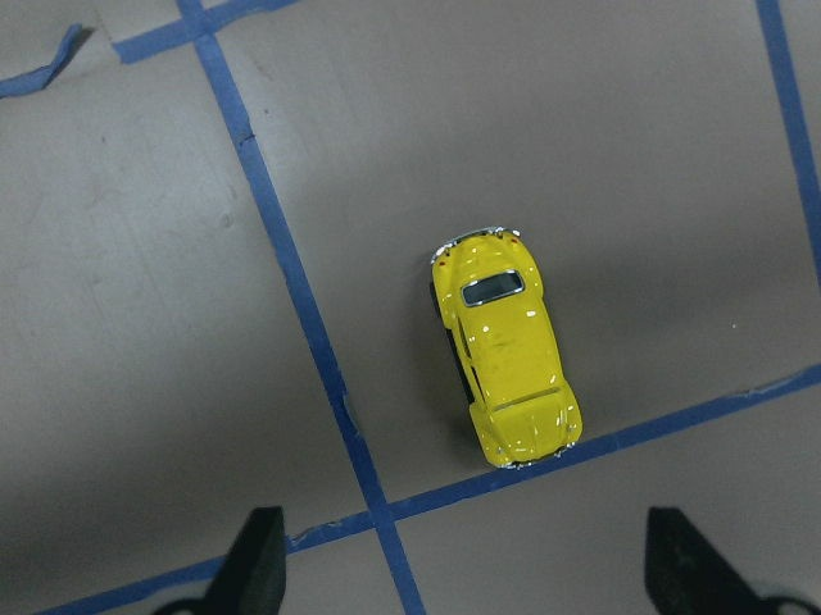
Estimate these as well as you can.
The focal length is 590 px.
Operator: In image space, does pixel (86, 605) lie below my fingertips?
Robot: yes
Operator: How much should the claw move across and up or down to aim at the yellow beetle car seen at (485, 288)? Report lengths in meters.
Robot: right 0.017 / up 0.057
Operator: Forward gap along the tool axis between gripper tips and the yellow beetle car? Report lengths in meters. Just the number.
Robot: 0.089
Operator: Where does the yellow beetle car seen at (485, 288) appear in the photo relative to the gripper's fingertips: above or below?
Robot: above
